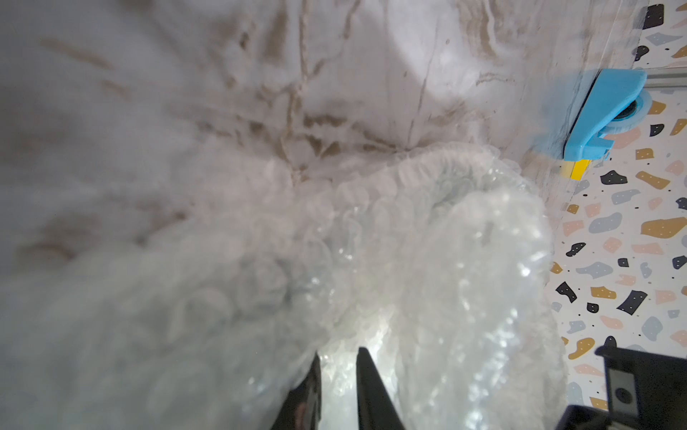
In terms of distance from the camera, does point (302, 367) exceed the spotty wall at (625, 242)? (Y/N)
N
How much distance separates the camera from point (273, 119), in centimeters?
6.4 cm
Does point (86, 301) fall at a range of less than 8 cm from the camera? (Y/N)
Y
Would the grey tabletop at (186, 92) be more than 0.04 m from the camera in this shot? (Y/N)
Y
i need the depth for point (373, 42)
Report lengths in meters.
0.076 m
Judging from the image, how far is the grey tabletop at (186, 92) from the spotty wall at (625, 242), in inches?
32.4 in
